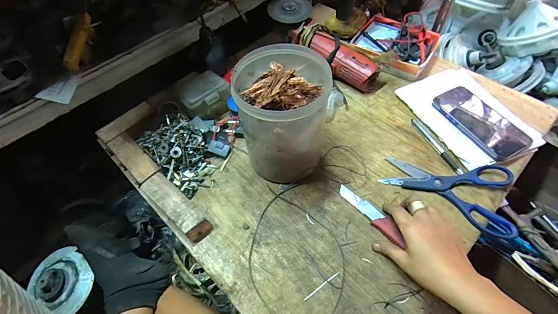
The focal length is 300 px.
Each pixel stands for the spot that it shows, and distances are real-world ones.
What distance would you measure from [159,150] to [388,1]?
81.9 centimetres

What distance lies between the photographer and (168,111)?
0.557m

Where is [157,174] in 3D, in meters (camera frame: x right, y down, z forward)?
(-0.201, 0.028, 0.488)

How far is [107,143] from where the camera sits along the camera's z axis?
52.9cm

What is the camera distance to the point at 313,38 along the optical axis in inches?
24.61

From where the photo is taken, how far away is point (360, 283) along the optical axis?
0.410 meters

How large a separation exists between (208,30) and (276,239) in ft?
1.367

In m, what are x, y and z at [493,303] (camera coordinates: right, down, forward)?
(0.227, 0.155, 0.313)

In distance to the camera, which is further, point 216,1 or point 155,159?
point 216,1

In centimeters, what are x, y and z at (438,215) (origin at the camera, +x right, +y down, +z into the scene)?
(22.1, 8.1, 40.9)

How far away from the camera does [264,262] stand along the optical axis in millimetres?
433

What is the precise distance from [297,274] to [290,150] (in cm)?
17.7

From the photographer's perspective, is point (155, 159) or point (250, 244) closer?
point (250, 244)

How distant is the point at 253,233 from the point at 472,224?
0.332 m

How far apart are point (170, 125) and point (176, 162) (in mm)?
66

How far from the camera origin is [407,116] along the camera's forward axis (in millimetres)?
567

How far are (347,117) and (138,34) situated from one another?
45.4cm

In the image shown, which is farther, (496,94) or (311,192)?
(496,94)

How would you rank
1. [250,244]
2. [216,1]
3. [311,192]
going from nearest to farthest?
[250,244] → [311,192] → [216,1]

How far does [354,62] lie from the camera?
586 mm

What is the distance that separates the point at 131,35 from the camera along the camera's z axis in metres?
0.596

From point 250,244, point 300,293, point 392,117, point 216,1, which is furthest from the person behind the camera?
point 216,1

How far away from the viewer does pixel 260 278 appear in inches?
16.59
